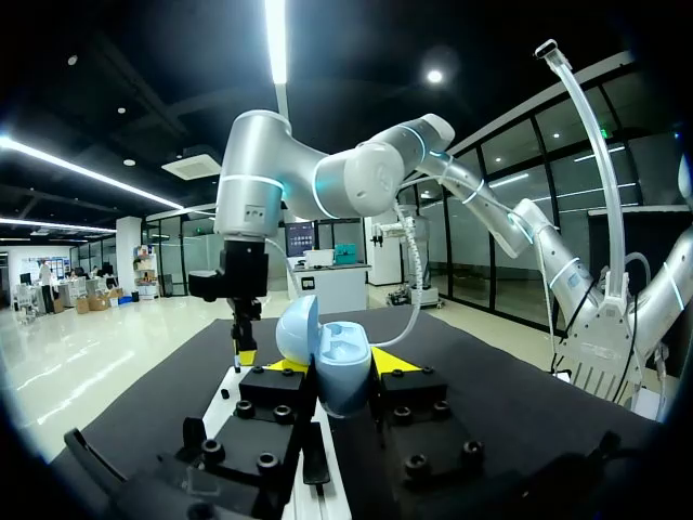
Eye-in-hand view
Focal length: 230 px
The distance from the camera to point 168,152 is 2.45 metres.
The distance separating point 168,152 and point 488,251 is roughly 5.11 metres.
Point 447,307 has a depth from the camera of 3.14 metres.
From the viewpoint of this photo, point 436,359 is 0.36 metres away.
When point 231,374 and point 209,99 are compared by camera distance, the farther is point 209,99.
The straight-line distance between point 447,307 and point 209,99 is 4.27 metres.
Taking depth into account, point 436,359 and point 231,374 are 0.36 metres apart.
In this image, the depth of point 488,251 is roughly 2.75 metres.
